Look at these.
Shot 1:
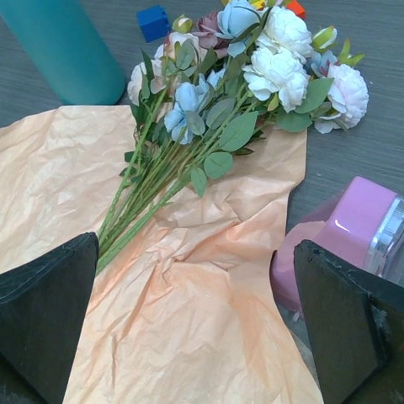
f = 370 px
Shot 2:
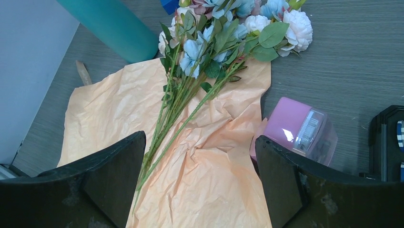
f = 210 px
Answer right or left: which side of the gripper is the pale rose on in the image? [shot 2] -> right
